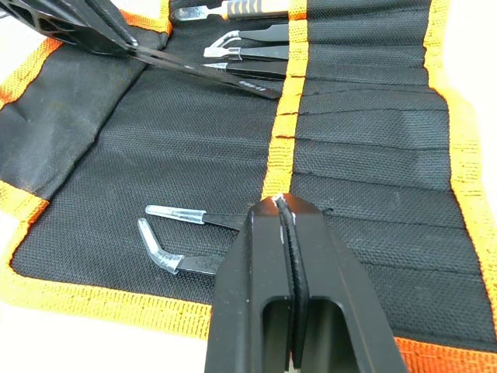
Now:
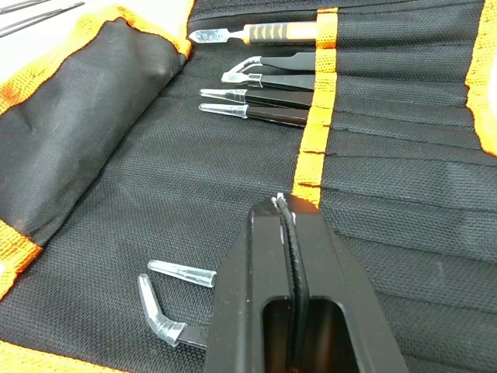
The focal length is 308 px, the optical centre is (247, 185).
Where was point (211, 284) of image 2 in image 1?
[203, 221]
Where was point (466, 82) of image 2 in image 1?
[424, 44]
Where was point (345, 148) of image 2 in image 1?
[316, 106]
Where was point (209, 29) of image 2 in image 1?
[189, 7]
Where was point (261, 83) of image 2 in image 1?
[240, 56]
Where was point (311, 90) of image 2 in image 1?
[286, 60]
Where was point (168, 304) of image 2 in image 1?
[166, 240]
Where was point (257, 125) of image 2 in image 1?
[239, 93]
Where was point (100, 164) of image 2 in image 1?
[94, 132]
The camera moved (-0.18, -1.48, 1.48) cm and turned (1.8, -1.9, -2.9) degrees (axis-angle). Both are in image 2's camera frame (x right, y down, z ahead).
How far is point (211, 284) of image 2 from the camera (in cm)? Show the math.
In image 1: (203, 221)
Lens distortion: small
With the camera's turn undone = (203, 221) rotated by (-1.8, 1.9, 2.9) degrees = (211, 229)
Disparity in y = 229 - 284 = -55 px
Pixels from centre = 229 - 185 = 44 px
Depth = (focal length * move down - pixels from centre * move ahead) / disparity = (308 * (-1.48) - 44 * 1.48) / (-55) = (-455.84 - 65.12) / (-55) = -520.96 / (-55) = 9.5 cm
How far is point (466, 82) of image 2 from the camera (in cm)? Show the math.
In image 1: (424, 44)
Lens distortion: small
With the camera's turn undone = (424, 44) rotated by (-1.8, 1.9, 2.9) degrees = (442, 62)
Disparity in x = 442 - 466 = -24 px
Pixels from centre = 442 - 247 = 195 px
Depth = (focal length * move right - pixels from centre * move ahead) / disparity = (308 * (-0.18) - 195 * 1.48) / (-24) = (-55.44 - 288.6) / (-24) = -344.04 / (-24) = 14.3 cm
